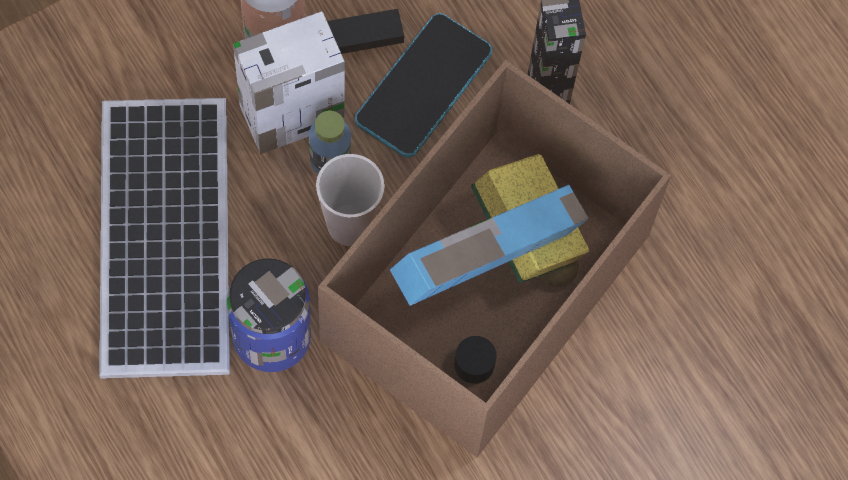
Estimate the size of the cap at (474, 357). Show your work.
Physical size ≈ 4.7 cm
Opposite edges: (470, 382), (479, 336)
Apparent size = √((479 - 470)² + (382 - 336)²) = 47 px
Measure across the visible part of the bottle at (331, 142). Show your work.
Physical size ≈ 4.2 cm
Opposite edges: (309, 142), (350, 142)
Apparent size = 350 - 309 = 41 px
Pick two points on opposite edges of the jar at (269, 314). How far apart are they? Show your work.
Physical size ≈ 7.7 cm
Opposite edges: (229, 316), (309, 313)
Apparent size = √((309 - 229)² + (316 - 313)²) = 80 px
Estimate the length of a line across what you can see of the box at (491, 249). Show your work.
Physical size ≈ 4.4 cm
Opposite edges: (480, 223), (499, 265)
Apparent size = √((499 - 480)² + (265 - 223)²) = 46 px
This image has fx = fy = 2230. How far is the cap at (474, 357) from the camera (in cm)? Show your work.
Distance from the camera = focal length · physical size / apparent size = 2230 · 4.7 / 47 = 223.0 cm
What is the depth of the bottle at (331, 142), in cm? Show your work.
Distance from the camera = focal length · physical size / apparent size = 2230 · 4.2 / 41 = 228.4 cm
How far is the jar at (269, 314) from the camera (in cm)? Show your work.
Distance from the camera = focal length · physical size / apparent size = 2230 · 7.7 / 80 = 214.6 cm
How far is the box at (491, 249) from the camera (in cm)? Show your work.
Distance from the camera = focal length · physical size / apparent size = 2230 · 4.4 / 46 = 213.3 cm
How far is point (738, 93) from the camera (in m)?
2.382
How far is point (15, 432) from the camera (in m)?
2.227
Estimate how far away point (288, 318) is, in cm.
213.6
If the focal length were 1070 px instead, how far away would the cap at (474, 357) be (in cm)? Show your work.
Distance from the camera = focal length · physical size / apparent size = 1070 · 4.7 / 47 = 107.0 cm
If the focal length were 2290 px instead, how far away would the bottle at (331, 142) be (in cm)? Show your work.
Distance from the camera = focal length · physical size / apparent size = 2290 · 4.2 / 41 = 234.6 cm
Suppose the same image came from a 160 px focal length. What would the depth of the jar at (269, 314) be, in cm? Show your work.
Distance from the camera = focal length · physical size / apparent size = 160 · 7.7 / 80 = 15.4 cm
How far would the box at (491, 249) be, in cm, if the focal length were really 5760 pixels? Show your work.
Distance from the camera = focal length · physical size / apparent size = 5760 · 4.4 / 46 = 551.0 cm
